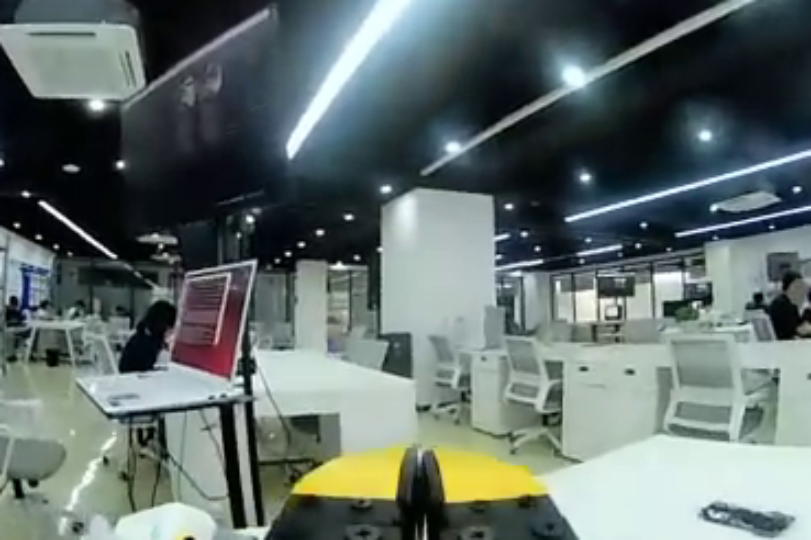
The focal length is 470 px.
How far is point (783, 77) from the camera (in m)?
2.629
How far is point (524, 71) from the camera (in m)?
3.186
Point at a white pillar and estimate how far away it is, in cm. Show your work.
Position in the image: (438, 233)
Edges: (381, 296), (495, 296)
Apparent size = 495 - 381 = 114 px
Actual size ~ 122.9 cm
Depth = focal length * actual size / apparent size = 470 * 122.9 / 114 = 506.7 cm
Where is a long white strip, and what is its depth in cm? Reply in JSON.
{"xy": [605, 209], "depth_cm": 515.4}
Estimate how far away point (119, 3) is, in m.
1.985
